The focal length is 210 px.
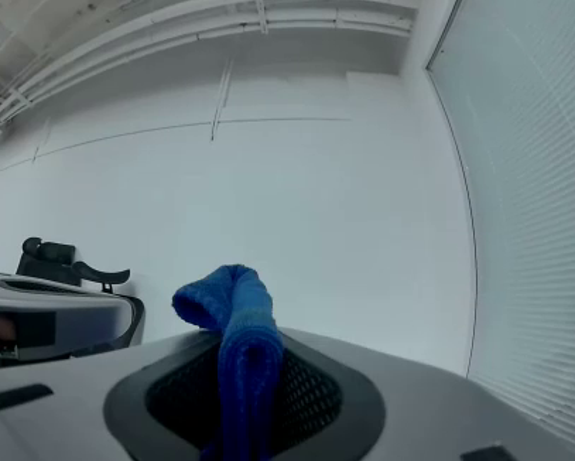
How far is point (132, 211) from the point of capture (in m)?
1.12

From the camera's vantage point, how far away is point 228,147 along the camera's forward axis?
3.949 feet

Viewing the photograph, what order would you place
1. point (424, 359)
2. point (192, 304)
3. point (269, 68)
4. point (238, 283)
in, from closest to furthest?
point (192, 304) → point (238, 283) → point (424, 359) → point (269, 68)

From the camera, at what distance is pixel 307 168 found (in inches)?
46.21

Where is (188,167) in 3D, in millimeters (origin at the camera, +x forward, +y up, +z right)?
(1179, 387, -601)

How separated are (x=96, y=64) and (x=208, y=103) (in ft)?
3.62

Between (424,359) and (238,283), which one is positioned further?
(424,359)

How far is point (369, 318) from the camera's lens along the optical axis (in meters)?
1.02

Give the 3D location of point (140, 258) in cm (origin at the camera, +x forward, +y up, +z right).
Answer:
(106.8, -17.4, -85.4)

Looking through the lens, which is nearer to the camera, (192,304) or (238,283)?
(192,304)

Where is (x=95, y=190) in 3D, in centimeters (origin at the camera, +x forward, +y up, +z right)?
(115.4, 28.3, -138.2)

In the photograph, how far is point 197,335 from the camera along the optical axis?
0.09m

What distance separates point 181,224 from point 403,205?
1.24 m

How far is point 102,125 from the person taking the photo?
1273 millimetres

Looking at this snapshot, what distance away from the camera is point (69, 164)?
1.20m

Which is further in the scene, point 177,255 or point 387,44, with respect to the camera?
point 387,44

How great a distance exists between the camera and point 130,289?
103.0 centimetres

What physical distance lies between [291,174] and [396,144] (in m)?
0.68

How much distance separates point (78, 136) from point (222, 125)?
1459 mm

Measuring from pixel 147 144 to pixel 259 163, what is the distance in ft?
2.74

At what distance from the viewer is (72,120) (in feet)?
4.28

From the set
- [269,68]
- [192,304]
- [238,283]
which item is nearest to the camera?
[192,304]

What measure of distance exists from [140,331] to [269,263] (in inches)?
33.30
